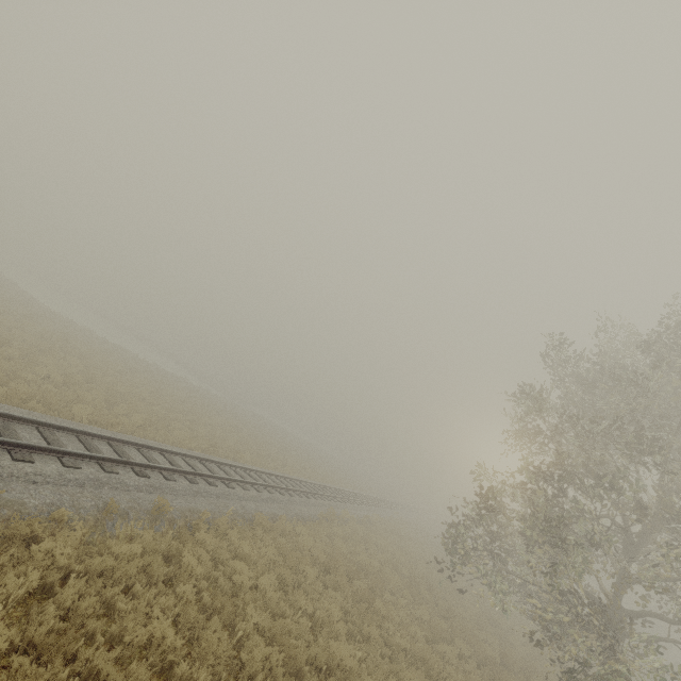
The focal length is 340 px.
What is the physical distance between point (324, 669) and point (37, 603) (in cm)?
568

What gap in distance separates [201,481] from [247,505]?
2187 millimetres

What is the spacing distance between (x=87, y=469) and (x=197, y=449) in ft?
28.7

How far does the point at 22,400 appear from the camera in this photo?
1132 cm

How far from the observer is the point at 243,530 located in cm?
1122

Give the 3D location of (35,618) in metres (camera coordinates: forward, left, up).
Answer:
(5.23, 4.68, -4.27)

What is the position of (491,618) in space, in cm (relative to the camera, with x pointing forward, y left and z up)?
(1870, -827, -1528)

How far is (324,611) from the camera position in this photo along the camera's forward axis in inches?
371

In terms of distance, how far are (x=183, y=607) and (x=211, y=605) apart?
1.00 metres

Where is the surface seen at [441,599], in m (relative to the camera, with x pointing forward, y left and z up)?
(17.11, -5.05, -13.02)

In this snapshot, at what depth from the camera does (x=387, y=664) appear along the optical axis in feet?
30.9

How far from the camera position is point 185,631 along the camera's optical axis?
638cm

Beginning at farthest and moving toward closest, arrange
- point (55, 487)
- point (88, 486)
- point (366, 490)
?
1. point (366, 490)
2. point (88, 486)
3. point (55, 487)

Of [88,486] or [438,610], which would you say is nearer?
[88,486]

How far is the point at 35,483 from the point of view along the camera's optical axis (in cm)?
734

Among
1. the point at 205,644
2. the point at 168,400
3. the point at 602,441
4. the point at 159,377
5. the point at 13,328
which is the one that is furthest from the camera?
the point at 159,377

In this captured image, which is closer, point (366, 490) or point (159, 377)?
point (159, 377)

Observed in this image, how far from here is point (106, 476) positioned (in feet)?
29.7

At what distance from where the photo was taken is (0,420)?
8445 millimetres

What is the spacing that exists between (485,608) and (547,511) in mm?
14274

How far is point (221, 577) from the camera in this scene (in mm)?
8750

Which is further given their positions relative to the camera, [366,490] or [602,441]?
[366,490]
